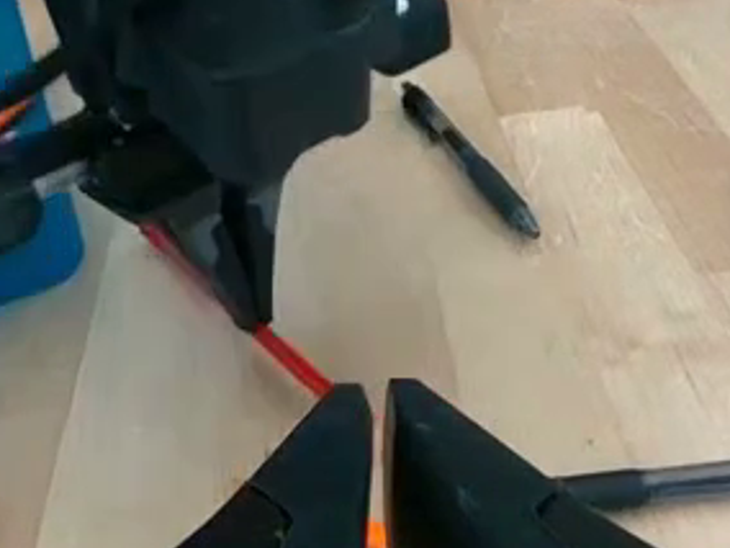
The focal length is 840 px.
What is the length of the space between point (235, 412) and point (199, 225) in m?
0.071

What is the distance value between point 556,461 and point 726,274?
0.360ft

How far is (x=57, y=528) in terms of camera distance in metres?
0.260

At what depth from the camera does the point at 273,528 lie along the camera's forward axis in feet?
0.213

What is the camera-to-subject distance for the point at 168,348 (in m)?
0.317

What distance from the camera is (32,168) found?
22.3cm

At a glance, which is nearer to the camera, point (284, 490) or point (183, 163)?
point (284, 490)

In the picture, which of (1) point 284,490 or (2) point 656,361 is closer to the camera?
(1) point 284,490

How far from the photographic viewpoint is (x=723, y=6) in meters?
0.482

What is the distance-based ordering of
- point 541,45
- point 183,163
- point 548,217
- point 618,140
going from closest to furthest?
point 183,163
point 548,217
point 618,140
point 541,45

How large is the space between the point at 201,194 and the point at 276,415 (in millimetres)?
85

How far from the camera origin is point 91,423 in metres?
0.292

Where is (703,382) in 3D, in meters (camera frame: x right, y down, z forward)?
(0.110, 0.035, 0.281)

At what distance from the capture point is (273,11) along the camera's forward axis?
200 millimetres

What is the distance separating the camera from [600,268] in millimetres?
328

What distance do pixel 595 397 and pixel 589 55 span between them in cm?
24.1

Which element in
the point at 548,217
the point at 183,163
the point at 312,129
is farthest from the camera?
the point at 548,217

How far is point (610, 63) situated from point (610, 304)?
0.186m

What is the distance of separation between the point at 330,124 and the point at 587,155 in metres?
0.211

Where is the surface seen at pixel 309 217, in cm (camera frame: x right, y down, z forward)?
(-2.5, -2.5, 37.2)

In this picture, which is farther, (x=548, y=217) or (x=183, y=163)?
(x=548, y=217)

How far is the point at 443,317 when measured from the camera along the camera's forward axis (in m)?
0.316

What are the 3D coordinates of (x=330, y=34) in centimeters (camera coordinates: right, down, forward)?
(-0.8, -5.6, 19.3)
